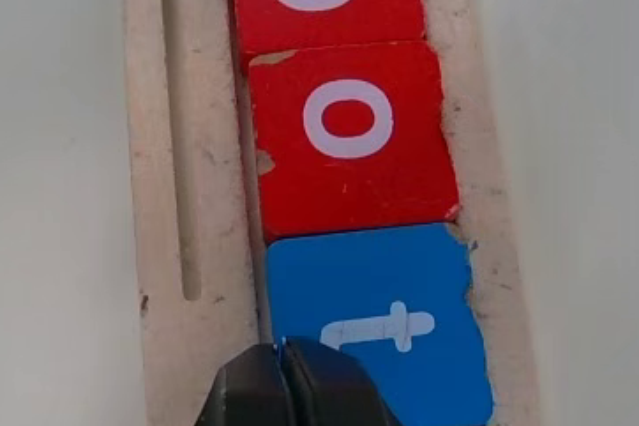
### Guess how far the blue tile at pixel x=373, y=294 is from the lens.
4.1 inches

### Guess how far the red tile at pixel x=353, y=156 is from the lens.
4.2 inches

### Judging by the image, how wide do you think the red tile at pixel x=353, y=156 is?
1.1 inches

